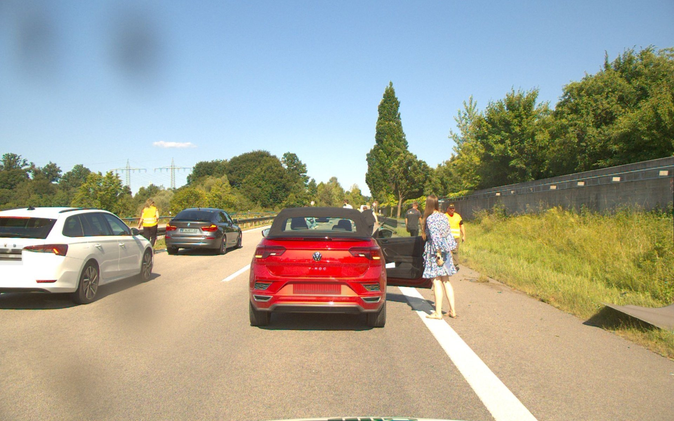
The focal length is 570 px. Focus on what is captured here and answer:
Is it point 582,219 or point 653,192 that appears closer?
point 653,192

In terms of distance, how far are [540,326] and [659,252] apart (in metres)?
6.34

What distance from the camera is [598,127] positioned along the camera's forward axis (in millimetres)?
22154

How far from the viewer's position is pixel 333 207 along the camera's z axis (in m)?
8.08

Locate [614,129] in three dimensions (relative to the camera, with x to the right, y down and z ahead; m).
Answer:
(9.45, -2.57, 19.70)

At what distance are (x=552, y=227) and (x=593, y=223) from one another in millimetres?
2090

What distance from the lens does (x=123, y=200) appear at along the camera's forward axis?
238 feet

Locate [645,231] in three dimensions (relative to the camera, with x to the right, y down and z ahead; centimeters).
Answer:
(747, 58, 1400)

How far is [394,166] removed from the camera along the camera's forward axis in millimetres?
53319

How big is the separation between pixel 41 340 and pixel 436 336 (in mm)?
4715

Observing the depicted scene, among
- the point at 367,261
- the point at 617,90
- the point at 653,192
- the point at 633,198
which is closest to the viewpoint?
the point at 367,261

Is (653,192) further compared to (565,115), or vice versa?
(565,115)

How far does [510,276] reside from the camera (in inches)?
499

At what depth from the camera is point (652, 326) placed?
730cm

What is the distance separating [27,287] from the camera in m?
7.92

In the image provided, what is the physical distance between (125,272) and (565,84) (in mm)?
18302

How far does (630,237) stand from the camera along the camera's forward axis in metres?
14.3

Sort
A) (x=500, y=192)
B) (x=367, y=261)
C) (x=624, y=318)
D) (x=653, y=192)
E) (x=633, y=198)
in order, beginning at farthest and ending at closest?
(x=500, y=192) > (x=633, y=198) > (x=653, y=192) > (x=624, y=318) > (x=367, y=261)

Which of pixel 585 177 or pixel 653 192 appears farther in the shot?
pixel 585 177

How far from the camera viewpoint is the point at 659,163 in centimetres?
1545

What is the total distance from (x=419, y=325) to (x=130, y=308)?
173 inches

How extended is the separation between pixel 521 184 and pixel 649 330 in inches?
799

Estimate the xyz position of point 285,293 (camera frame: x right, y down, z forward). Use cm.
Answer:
(-69, 98, 678)
